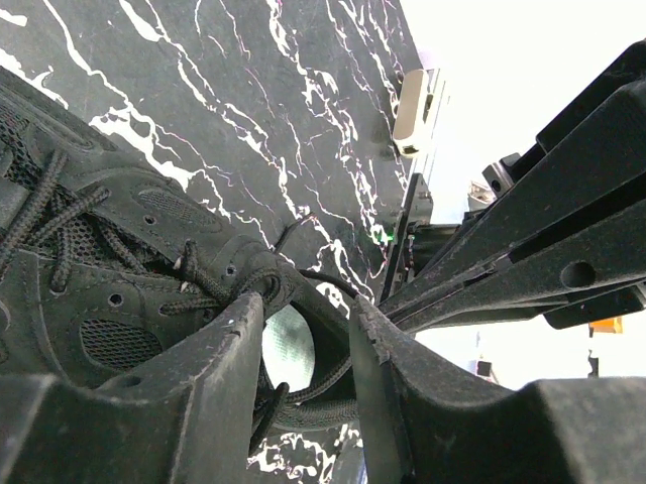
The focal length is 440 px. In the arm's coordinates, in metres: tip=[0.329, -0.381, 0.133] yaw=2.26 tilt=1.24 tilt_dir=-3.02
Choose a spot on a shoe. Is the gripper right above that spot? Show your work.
Shoe: at (67, 266)
Spot straight below the gripper: (105, 287)
Gap right in the picture ≈ -0.061 m
Gap up in the picture ≈ 0.010 m
Picture right, in the arm's axes = (cos(yaw), sin(yaw)) = (cos(2.26), sin(2.26)) = (-0.636, 0.772)
Picture up, in the arm's axes = (-sin(yaw), cos(yaw)) = (-0.772, -0.636)
Move = gap right × picture right + gap up × picture up = -0.061 × (-0.636, 0.772) + 0.010 × (-0.772, -0.636) = (0.031, -0.053) m
New position = tip + move = (0.329, -0.381) + (0.031, -0.053) = (0.360, -0.434) m
Length of the move = √(0.031² + (-0.053)²) = 0.061 m
Lined up (within 0.02 m)? 0.061 ≥ 0.02, so no
